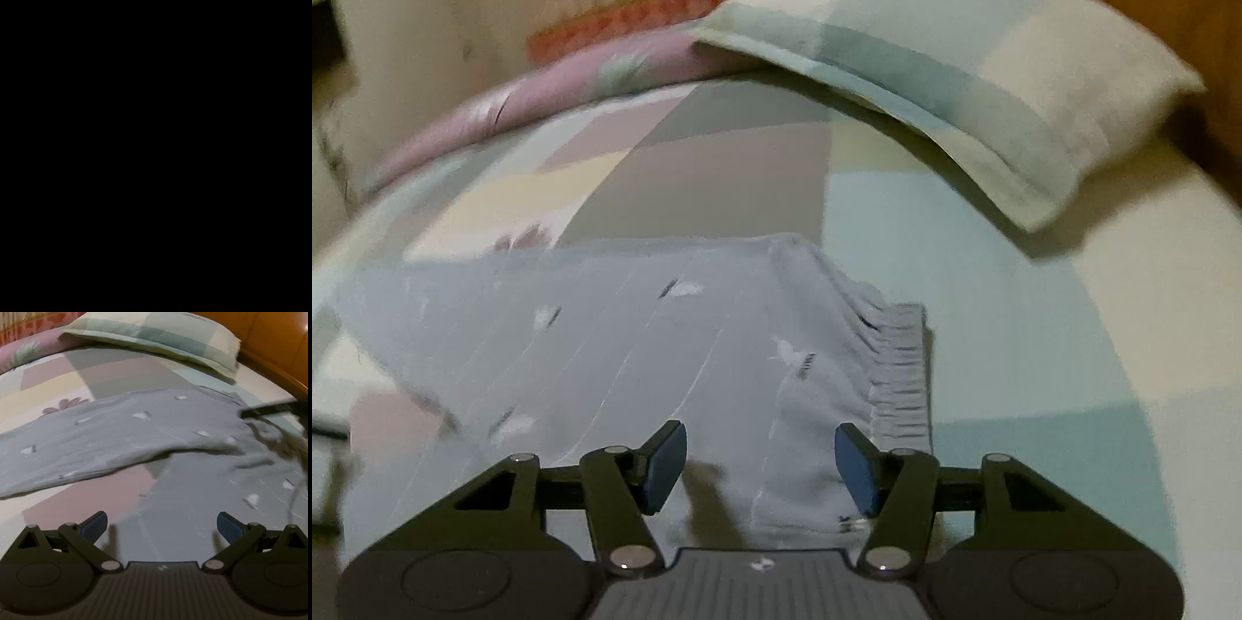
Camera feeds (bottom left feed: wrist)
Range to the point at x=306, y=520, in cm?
18.9
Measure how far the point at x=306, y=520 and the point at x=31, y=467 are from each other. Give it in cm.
41.3
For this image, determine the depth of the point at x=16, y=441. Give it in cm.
23.0
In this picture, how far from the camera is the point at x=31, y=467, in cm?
20.3
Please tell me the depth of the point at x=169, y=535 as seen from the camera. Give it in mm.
168
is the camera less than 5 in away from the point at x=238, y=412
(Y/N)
N.
